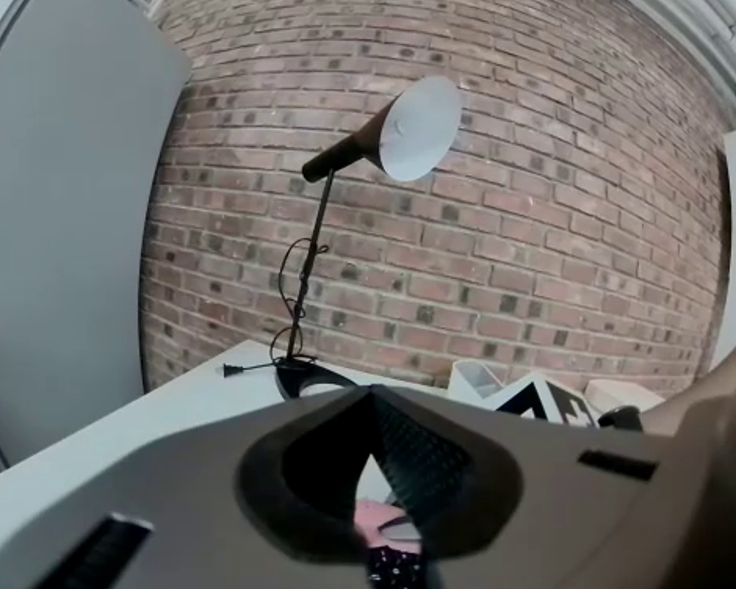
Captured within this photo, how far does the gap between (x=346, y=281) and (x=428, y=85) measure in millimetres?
406

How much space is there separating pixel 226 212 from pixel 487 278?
2.187ft

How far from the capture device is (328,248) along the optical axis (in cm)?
52.5

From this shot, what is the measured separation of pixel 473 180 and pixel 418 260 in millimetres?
226

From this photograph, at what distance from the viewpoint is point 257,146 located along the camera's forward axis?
49.6cm

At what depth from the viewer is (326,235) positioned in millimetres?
521

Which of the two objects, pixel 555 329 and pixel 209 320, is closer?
pixel 555 329

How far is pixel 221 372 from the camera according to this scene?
407 mm

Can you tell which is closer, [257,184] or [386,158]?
[386,158]

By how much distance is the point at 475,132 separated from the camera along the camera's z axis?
0.452 metres

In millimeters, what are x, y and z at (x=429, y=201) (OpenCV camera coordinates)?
(139, -207, 490)

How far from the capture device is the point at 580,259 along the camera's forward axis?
0.476 meters

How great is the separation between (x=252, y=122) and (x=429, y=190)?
1.617 feet

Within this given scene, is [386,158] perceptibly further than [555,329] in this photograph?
No

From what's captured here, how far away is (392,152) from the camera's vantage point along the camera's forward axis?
1.045 ft

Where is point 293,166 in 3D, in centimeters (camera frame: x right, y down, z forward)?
(-17.9, -30.3, 49.9)

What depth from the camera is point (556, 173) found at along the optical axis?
0.446 meters
